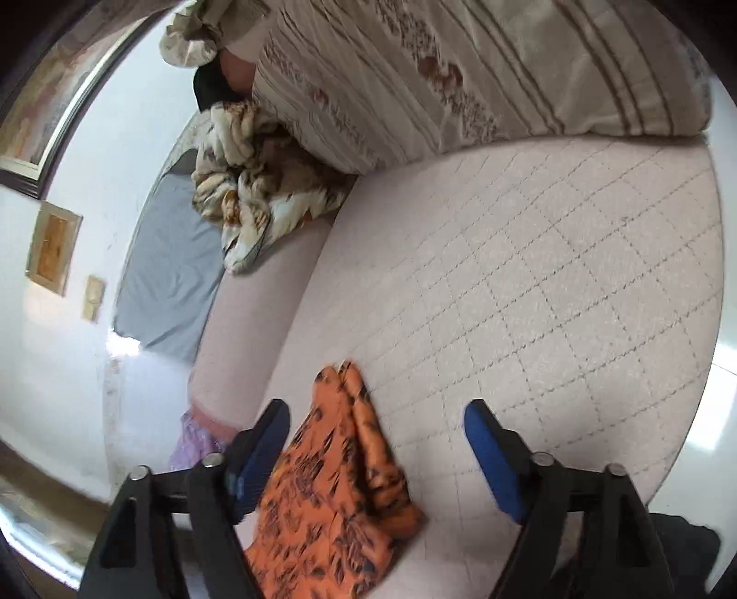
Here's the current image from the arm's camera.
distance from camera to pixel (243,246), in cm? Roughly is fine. 62 cm.
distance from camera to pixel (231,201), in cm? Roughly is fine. 57 cm.
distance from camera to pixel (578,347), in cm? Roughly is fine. 13 cm.
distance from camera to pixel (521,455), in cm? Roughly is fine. 7 cm.
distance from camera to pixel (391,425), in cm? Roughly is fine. 24 cm.
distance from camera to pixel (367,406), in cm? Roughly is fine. 26 cm.
